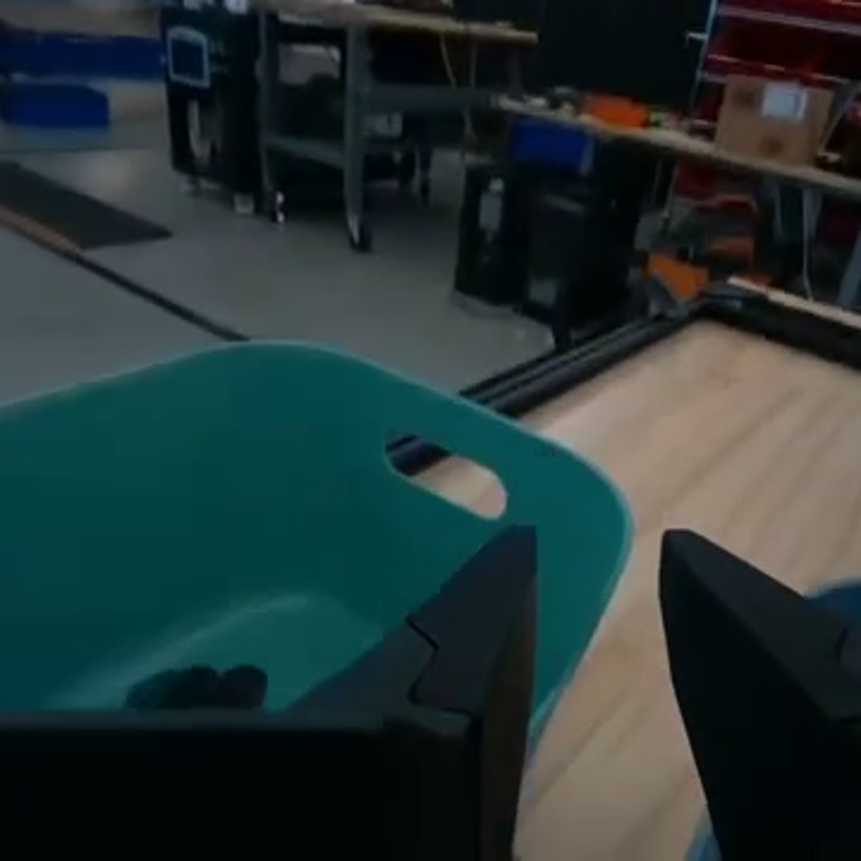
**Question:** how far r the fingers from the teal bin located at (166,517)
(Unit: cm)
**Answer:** 24.3

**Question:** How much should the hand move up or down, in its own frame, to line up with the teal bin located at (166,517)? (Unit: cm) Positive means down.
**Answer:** 7.5

